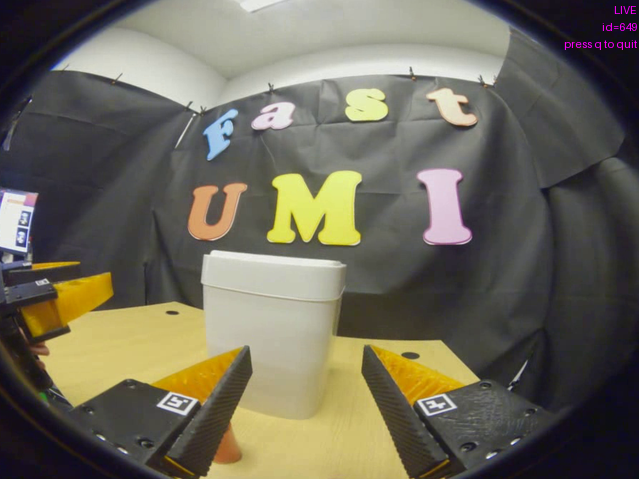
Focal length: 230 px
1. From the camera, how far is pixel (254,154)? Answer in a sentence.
I'd say 36.5 inches.
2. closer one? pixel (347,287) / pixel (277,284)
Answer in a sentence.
The nearer one is pixel (277,284).
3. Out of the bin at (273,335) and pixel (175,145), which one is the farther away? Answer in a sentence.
That's pixel (175,145).
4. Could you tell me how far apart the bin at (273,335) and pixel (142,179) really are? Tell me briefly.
Roughly 47.9 inches in a straight line.
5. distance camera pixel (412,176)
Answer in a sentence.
Its depth is about 28.4 inches.
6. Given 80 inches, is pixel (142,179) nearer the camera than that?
yes
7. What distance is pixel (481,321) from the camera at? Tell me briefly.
About 22.5 inches.
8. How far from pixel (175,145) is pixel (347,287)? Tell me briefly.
Looks like 52.9 inches.
